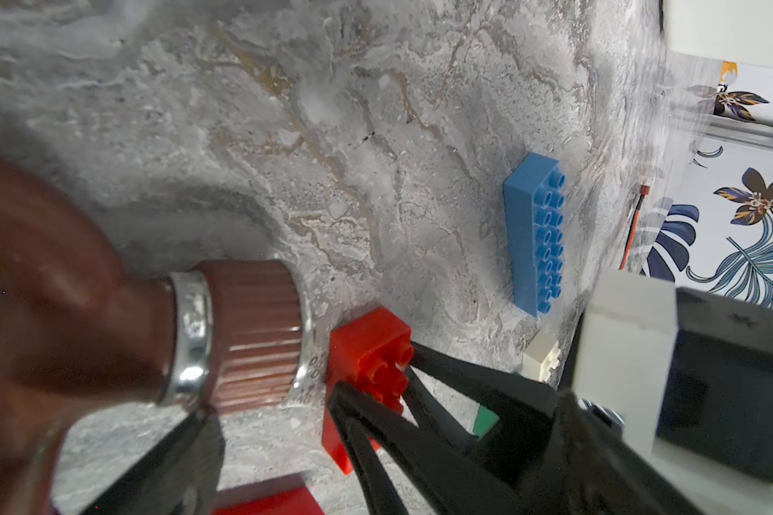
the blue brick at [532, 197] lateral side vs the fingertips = right
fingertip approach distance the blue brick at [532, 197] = 143 millimetres
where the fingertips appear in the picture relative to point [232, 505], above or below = above
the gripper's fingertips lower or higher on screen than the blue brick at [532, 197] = lower
